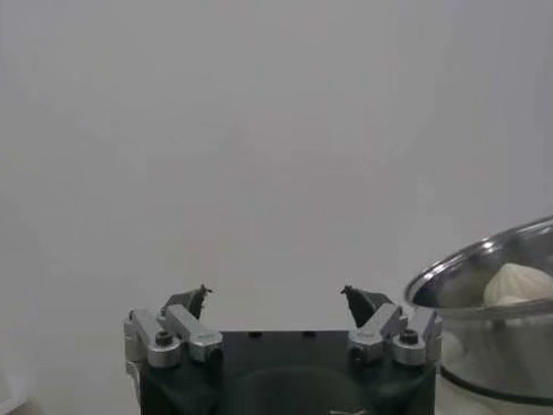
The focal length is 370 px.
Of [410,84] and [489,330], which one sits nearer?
[489,330]

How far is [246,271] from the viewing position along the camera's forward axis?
26.34 inches

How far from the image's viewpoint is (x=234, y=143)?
66.8 centimetres

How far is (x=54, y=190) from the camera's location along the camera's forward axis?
2.106ft

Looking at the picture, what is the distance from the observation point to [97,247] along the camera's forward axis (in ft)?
2.121

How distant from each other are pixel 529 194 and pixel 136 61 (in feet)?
2.524

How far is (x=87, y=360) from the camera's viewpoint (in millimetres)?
642

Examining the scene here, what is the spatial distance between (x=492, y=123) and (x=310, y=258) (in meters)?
0.433

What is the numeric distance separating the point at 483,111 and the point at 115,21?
27.75 inches

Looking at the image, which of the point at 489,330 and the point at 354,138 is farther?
the point at 354,138

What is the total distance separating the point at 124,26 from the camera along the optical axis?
65.2 centimetres

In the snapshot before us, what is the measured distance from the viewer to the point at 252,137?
2.202ft

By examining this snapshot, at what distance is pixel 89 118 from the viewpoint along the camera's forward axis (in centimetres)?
64.7

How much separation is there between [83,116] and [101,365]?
448 mm

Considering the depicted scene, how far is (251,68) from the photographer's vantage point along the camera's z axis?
2.204ft

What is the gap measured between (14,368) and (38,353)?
2.04 inches

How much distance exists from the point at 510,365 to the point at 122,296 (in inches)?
22.92

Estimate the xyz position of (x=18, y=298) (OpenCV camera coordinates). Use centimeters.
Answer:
(-46.4, 16.3, 63.5)

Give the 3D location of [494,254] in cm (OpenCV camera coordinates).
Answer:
(27.7, 5.9, 48.4)

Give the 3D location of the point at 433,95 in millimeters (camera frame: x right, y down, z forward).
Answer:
(295, -211, 715)
